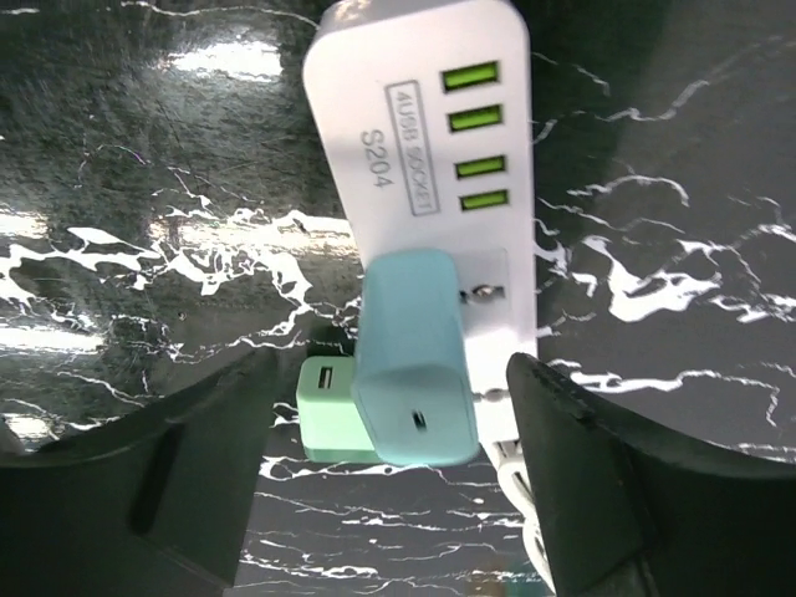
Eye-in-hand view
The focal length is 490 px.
### Guess the length of the teal plug at pixel <413, 397>. Use cm.
5.7 cm.

### Would the teal plug at pixel <413, 397> go between two walls 6 cm apart?
Yes.

### Estimate the real-world distance between the white power strip at pixel <418, 83> and the teal plug at pixel <413, 397>. Use cm.
7.1 cm.

